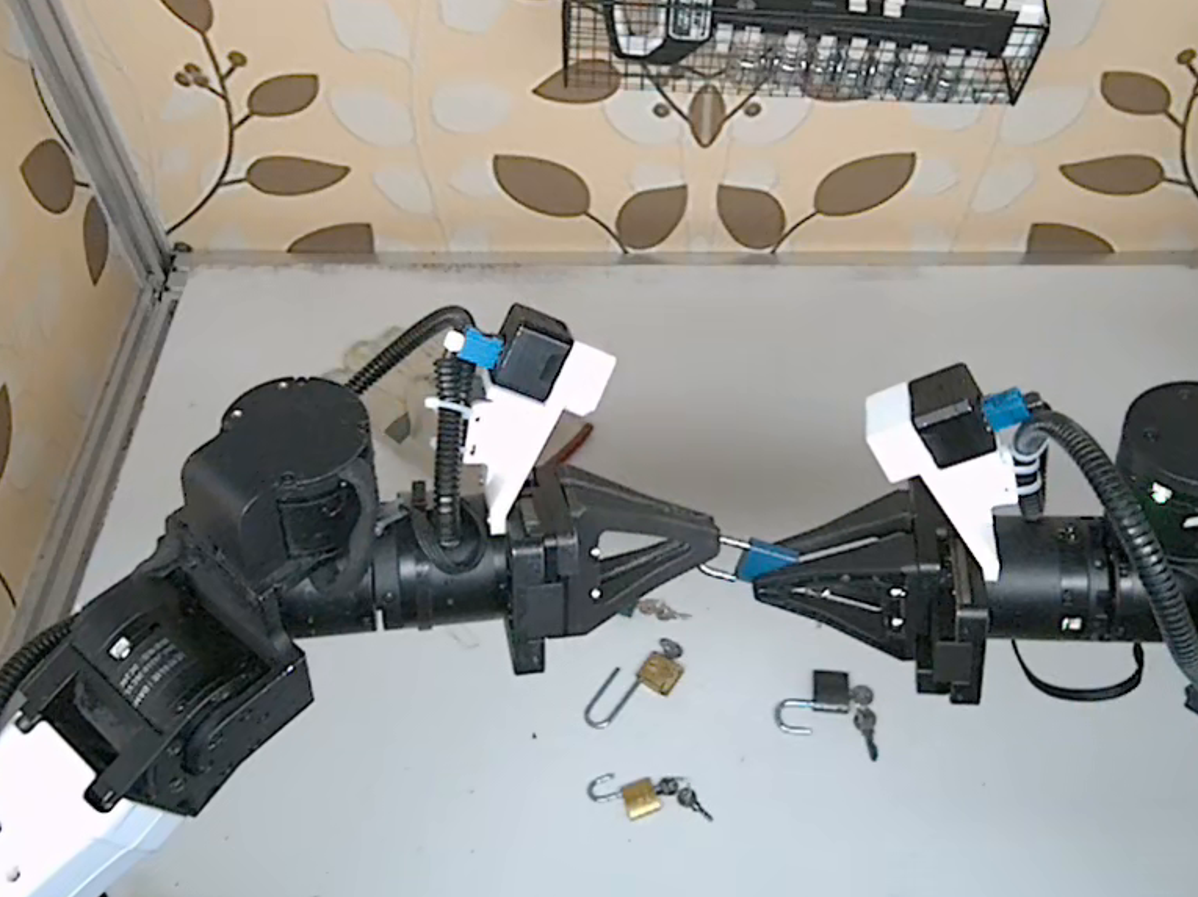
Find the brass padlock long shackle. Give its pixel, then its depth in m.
(661, 669), 0.933 m
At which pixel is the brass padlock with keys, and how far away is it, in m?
(639, 797), 0.862 m
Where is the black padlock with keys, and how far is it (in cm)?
(830, 689), 91.5 cm
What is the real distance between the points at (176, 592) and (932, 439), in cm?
31.7
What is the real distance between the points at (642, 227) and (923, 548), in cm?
78.3
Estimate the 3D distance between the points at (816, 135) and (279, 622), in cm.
83.2
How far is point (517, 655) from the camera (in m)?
0.484
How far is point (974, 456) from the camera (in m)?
0.475
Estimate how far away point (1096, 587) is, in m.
0.499
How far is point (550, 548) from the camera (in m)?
0.472
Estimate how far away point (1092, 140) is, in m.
1.135
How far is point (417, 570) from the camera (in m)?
0.486
